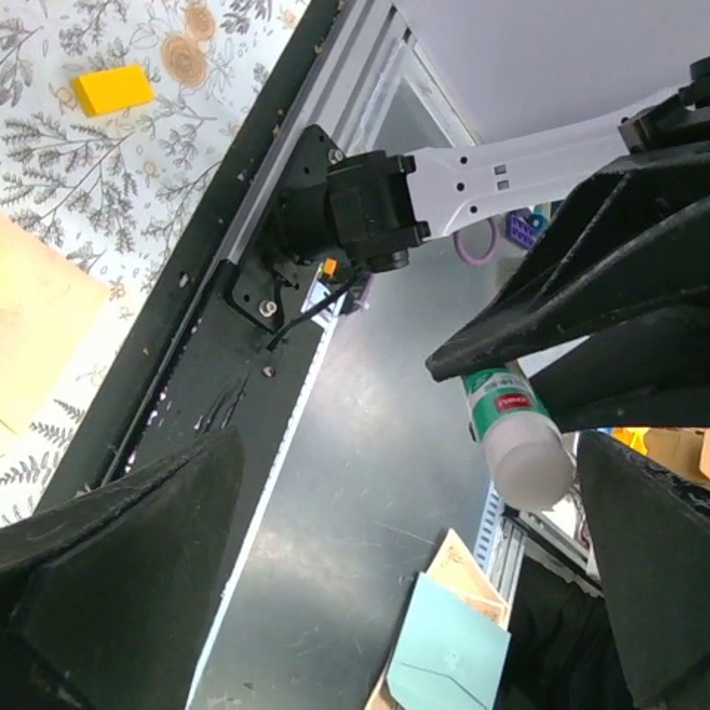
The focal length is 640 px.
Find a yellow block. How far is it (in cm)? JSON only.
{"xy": [113, 89], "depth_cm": 43.5}
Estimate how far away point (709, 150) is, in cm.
15.1
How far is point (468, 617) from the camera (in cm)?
75.6
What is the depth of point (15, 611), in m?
0.067
